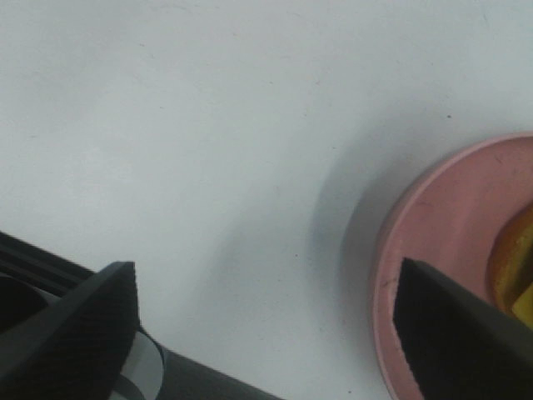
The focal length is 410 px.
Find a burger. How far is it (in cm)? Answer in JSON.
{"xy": [518, 262], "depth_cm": 24.6}
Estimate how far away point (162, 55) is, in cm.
24.9
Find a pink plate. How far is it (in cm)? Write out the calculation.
Pixel: (433, 242)
Endpoints: (382, 230), (486, 276)
Size in the image = sqrt((486 - 382)^2 + (276 - 230)^2) = 114 px
True size ≈ 7.7 cm
Distance from the camera = focal length * true size / size in the image = 410 * 7.7 / 114 = 27.7 cm
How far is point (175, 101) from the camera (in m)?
0.251
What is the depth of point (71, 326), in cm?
8.3
